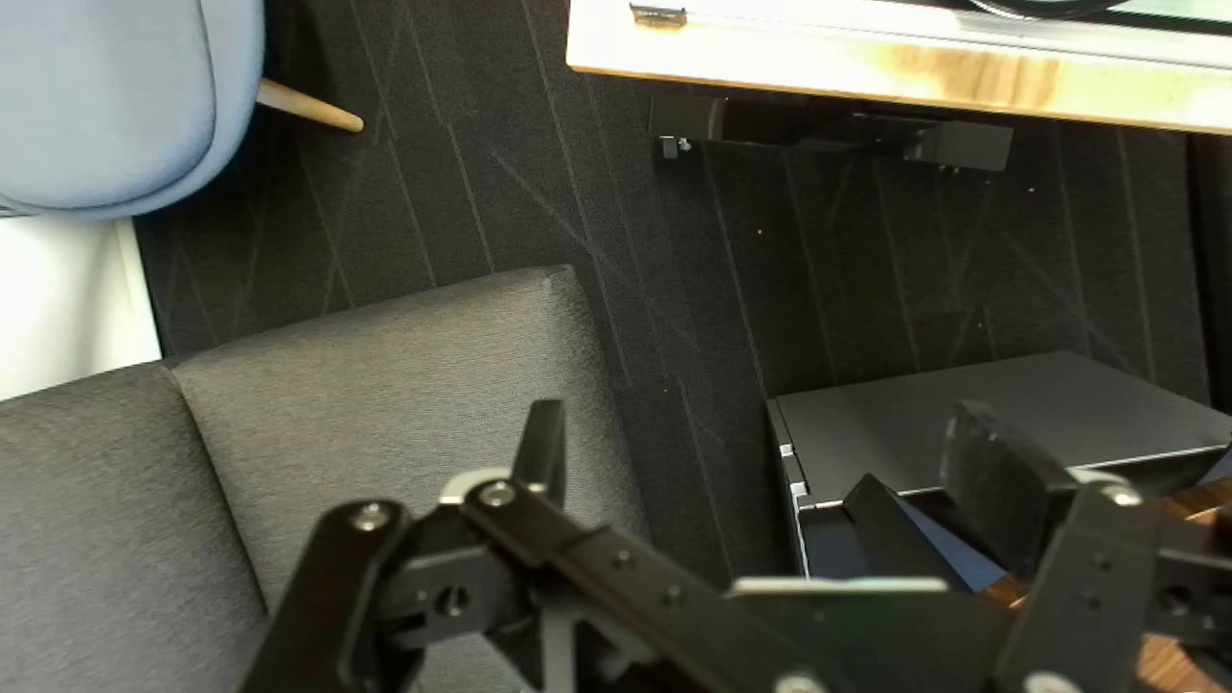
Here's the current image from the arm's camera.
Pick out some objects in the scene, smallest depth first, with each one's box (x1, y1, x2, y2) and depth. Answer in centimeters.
wooden desk: [567, 0, 1232, 135], 54.5 cm
light blue chair: [0, 0, 363, 219], 105.6 cm
gray fabric sofa: [0, 267, 644, 693], 110.9 cm

